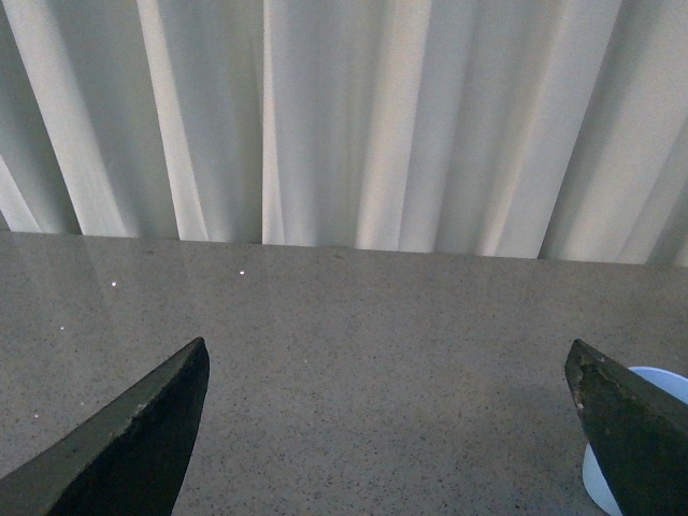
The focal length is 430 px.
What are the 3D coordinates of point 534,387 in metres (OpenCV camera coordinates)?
(0.196, 0.126, 0.437)

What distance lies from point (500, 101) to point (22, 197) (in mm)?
703

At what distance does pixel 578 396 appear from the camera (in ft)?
0.308

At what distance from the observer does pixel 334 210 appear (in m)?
0.671

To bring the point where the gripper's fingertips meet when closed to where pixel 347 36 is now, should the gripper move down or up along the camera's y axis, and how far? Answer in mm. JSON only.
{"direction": "up", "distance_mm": 301}

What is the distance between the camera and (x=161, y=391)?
3.06 inches

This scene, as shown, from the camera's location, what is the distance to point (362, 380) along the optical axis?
44.0cm

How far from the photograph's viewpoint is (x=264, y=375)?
443mm

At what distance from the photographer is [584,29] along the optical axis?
0.477 meters

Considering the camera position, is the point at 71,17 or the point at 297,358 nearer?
the point at 297,358

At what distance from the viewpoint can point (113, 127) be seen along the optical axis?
23.44 inches

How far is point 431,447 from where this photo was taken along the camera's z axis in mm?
373

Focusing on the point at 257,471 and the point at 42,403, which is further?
the point at 42,403

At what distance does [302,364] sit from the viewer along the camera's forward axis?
17.95 inches

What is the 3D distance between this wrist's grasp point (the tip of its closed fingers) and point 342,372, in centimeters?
35.8

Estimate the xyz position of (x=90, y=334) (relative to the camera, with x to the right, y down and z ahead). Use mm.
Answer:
(-291, 81, 490)

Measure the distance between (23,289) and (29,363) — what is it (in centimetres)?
16.8

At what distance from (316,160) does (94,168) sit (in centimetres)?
31.9

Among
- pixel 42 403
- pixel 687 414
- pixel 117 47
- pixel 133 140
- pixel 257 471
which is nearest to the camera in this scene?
pixel 687 414

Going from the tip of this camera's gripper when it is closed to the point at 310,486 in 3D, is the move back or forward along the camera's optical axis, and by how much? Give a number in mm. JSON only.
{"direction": "forward", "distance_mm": 238}

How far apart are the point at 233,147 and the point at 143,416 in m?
0.594

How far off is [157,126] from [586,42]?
1.804 feet

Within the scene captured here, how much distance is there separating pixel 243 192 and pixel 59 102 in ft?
0.861

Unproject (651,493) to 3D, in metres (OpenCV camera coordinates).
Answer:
(0.055, 0.041, 0.075)

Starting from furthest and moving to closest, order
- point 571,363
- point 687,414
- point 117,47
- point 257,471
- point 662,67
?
point 117,47 > point 662,67 > point 257,471 > point 571,363 > point 687,414

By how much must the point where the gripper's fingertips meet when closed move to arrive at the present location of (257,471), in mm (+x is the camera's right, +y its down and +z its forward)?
(-80, 149, 249)

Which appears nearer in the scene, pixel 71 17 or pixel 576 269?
pixel 71 17
